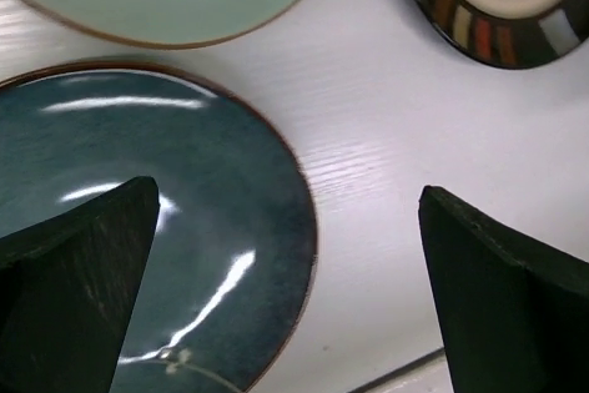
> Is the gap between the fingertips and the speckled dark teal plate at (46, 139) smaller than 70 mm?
no
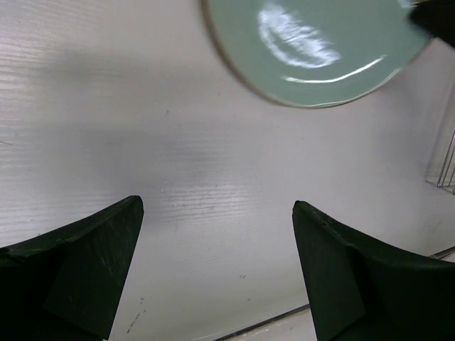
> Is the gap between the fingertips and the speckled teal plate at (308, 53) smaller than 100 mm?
no
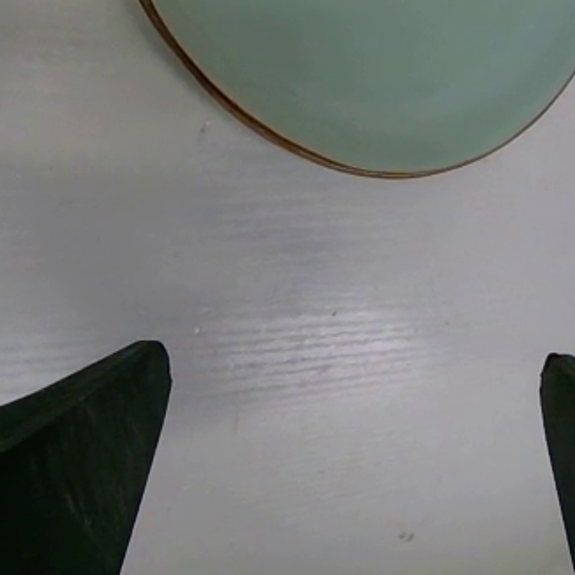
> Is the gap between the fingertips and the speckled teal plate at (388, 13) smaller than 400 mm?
yes
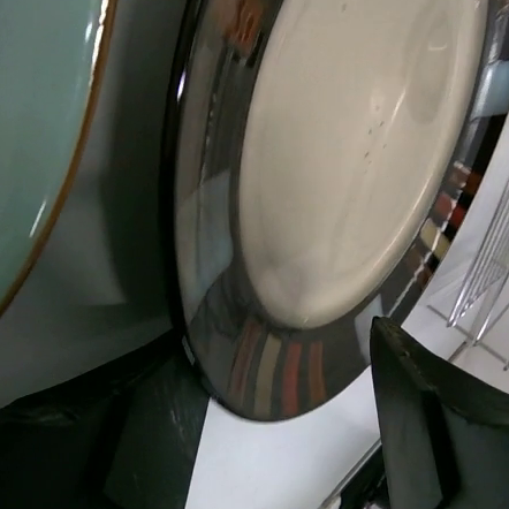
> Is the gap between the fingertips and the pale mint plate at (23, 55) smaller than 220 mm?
yes
